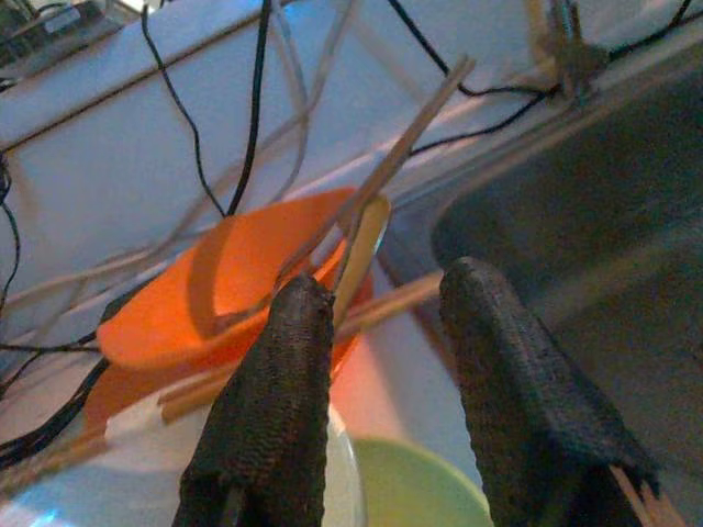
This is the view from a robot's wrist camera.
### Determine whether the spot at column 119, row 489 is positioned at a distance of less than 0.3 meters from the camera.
Yep.

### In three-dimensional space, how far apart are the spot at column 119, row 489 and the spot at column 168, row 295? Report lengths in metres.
0.192 meters.

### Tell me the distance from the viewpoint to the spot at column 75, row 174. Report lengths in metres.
0.406 meters.

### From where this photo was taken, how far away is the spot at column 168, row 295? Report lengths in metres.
0.333 meters.

